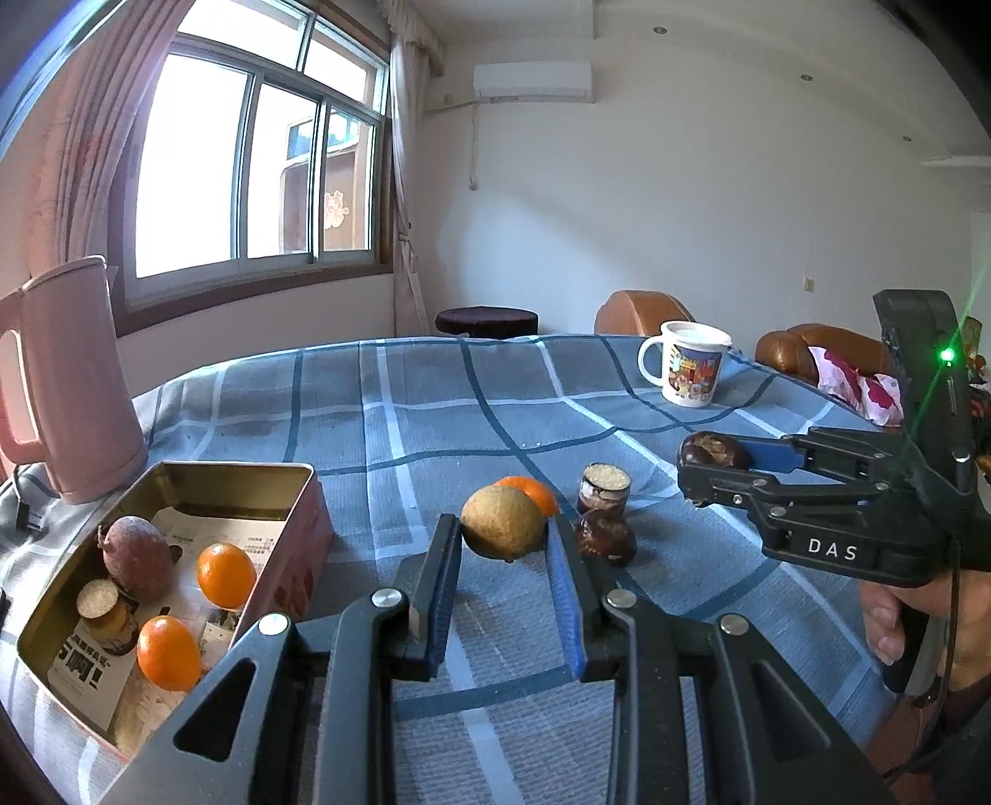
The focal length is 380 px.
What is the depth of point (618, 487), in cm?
23.9
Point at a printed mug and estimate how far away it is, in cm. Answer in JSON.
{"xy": [693, 347], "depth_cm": 41.6}
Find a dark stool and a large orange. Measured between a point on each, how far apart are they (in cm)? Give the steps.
Dark stool: pixel (476, 322), depth ≈ 210.1 cm
Large orange: pixel (225, 571), depth ≈ 14.5 cm
Gap across the image ≈ 66.1 cm
Depth gap = 210.1 − 14.5 = 195.6 cm
Straight-line distance = √(gap across the image² + depth gap²) = √(66.1² + 195.6²) = 206.5 cm
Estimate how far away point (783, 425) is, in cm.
36.6
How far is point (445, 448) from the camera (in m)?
0.325
